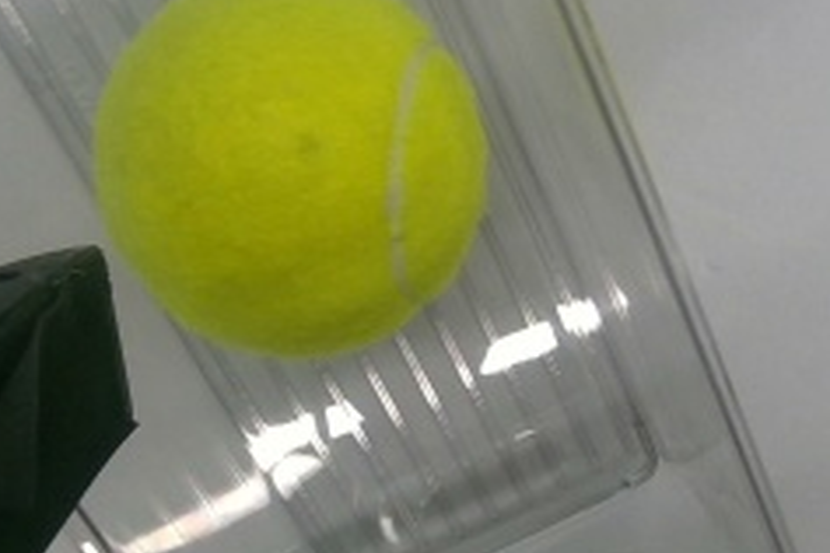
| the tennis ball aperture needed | 6.0 centimetres |
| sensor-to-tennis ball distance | 10.6 centimetres |
